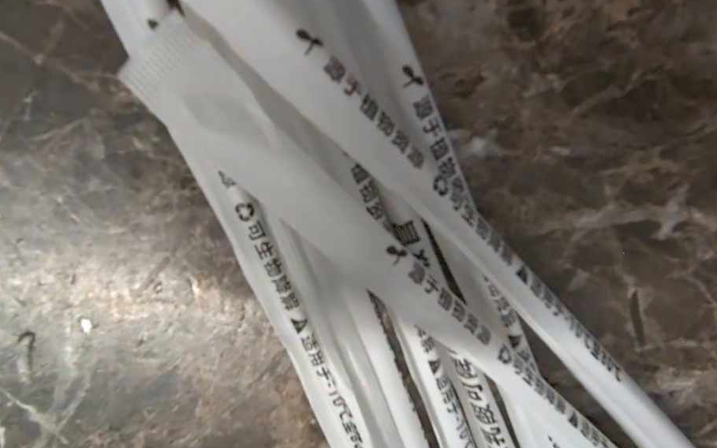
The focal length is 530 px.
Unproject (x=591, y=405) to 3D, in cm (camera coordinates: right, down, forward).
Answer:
(6.2, 4.5, 15.5)

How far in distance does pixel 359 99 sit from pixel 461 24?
0.032 metres

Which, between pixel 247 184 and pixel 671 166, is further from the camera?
pixel 671 166

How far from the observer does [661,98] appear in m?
0.125

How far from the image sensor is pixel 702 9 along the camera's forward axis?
119 millimetres

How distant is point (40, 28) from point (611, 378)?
15.2 cm

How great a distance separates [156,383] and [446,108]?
92 millimetres

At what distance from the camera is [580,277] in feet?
0.459

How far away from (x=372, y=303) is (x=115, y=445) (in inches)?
2.99

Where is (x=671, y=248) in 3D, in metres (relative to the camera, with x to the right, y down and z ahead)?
(0.076, 0.005, 0.142)

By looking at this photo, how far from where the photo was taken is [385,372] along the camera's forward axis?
0.130 metres

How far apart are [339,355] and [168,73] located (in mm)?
71

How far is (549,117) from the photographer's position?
0.400 ft

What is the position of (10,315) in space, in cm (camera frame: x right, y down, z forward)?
(-8.0, 2.0, 11.5)

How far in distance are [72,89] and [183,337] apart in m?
0.059

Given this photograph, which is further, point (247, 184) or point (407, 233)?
point (407, 233)

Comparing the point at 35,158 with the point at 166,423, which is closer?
the point at 35,158

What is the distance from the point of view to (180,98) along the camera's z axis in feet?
0.292

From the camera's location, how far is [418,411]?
14.4 centimetres

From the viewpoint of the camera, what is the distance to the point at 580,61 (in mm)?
118

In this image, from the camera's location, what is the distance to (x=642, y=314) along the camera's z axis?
148 mm
